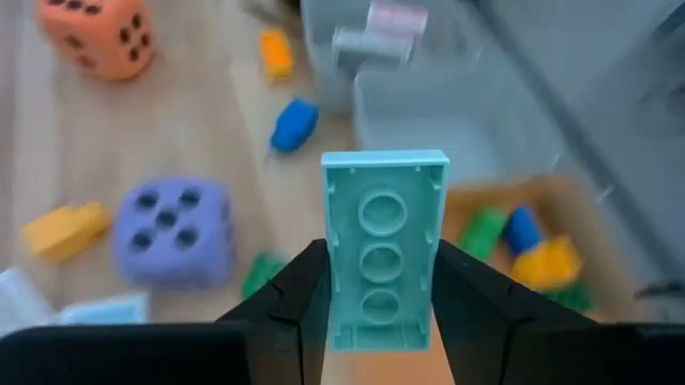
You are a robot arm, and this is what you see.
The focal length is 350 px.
Q1. Can you estimate how wide the light teal block at column 382, row 246 actually is? A rough figure will do. Spell it out.
A1. Three centimetres

Q2. Looking at this photo, what's the depth of the light teal block at column 382, row 246? A rough figure will do. Spell it out.
A2. Nine centimetres

